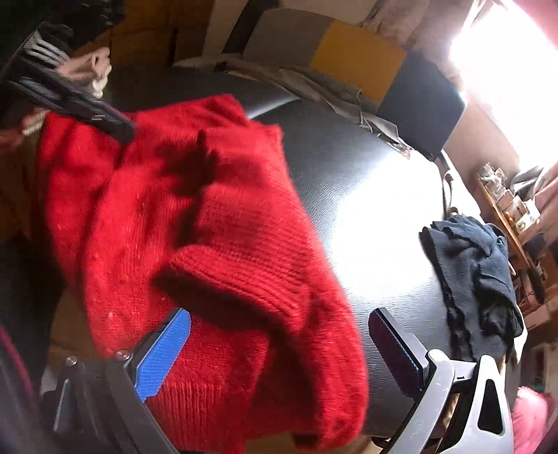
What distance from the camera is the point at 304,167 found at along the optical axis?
280 millimetres

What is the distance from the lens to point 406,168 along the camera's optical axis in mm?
395

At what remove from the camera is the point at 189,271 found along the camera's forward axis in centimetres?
11.5

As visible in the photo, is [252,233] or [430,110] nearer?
[252,233]

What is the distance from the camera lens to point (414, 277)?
8.70 inches

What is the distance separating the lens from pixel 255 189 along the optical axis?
0.149 m

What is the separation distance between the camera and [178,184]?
0.168 m

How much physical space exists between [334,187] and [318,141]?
0.118 metres

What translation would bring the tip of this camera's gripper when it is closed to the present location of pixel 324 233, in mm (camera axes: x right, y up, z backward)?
(47, 48, -93)

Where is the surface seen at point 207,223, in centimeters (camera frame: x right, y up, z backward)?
(-4.7, 1.4, -13.4)

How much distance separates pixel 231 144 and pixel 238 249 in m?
0.106

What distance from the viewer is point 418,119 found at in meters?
0.696

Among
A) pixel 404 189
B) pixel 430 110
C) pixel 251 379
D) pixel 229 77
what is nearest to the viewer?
pixel 251 379

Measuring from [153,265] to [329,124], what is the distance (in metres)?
0.429

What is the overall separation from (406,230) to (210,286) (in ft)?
0.890

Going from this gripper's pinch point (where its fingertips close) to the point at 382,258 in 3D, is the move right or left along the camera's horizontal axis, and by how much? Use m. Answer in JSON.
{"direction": "right", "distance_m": 0.116}

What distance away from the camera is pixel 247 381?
99mm

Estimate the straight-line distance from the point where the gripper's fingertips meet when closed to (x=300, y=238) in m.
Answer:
0.042

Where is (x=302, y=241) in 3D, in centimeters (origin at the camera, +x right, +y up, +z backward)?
(1.5, 0.2, -13.5)

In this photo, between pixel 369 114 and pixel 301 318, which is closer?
pixel 301 318

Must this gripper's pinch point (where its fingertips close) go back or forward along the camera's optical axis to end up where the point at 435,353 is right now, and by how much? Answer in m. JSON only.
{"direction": "back", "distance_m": 0.070}

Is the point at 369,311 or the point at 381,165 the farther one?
the point at 381,165

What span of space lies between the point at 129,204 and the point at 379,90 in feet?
3.347

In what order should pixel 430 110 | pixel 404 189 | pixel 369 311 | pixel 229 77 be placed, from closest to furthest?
1. pixel 369 311
2. pixel 404 189
3. pixel 229 77
4. pixel 430 110

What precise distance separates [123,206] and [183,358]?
0.127m

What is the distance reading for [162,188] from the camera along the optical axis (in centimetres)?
16.2

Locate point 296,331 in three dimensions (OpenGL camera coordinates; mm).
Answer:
(10, -48, -111)
